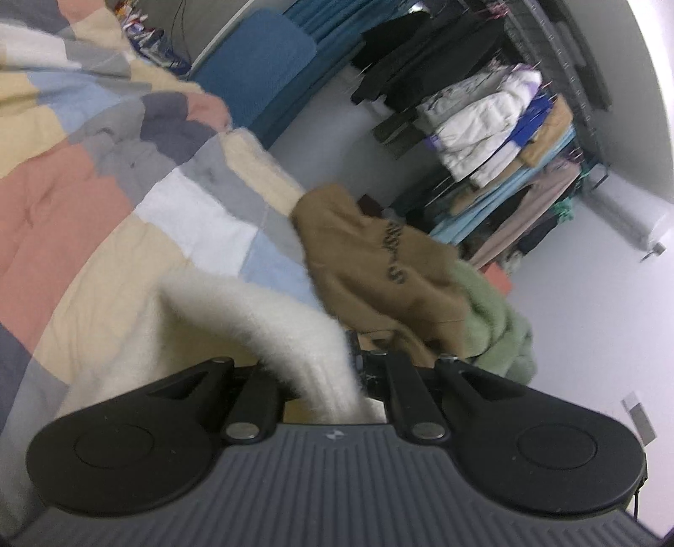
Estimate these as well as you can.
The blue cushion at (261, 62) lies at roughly 1.250m from the camera.
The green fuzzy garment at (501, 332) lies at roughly 0.864m from the camera.
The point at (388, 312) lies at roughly 0.593m from the camera.
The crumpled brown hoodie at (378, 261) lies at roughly 0.644m from the camera.
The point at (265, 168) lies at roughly 0.809m from the camera.
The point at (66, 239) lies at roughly 0.251m from the camera.
